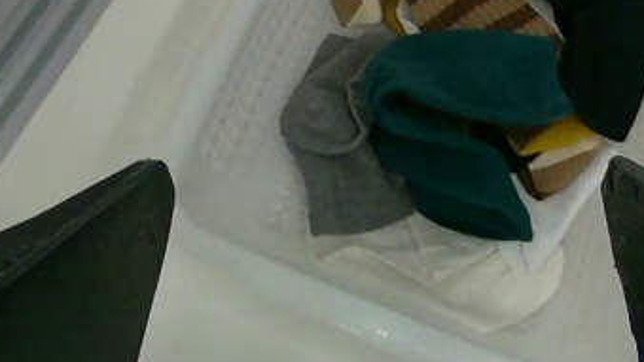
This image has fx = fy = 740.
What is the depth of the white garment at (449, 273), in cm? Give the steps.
Actual size ≈ 14.2 cm
Edge pixels: (315, 241), (551, 298)
Size in the image = √((551 − 315)² + (298 − 241)²) = 243 px
Depth = focal length × actual size / size in the image = 740 × 14.2 / 243 = 43.2 cm
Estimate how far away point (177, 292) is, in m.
0.422
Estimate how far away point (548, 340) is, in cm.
43.0
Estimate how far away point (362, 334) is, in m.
0.325
